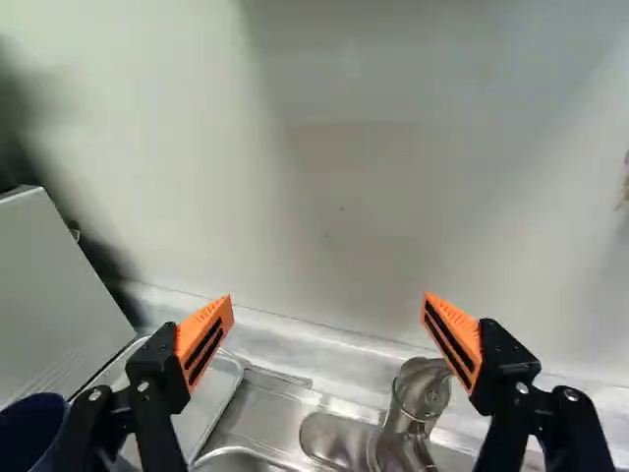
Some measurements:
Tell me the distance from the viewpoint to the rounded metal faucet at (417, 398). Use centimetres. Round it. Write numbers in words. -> Twenty-one centimetres
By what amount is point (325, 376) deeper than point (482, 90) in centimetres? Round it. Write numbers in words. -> Twenty-one centimetres
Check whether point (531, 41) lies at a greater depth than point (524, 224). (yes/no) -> No
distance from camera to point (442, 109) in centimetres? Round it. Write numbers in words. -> Nineteen centimetres
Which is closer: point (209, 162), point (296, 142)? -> Point (296, 142)
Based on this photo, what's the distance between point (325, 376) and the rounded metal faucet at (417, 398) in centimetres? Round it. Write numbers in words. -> Twenty-two centimetres
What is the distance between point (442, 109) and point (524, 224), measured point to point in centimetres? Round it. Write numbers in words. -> Thirteen centimetres
